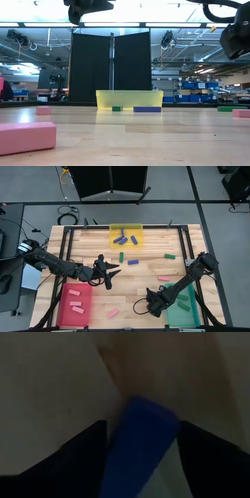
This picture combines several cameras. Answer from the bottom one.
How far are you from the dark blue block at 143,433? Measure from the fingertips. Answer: 1.2 cm
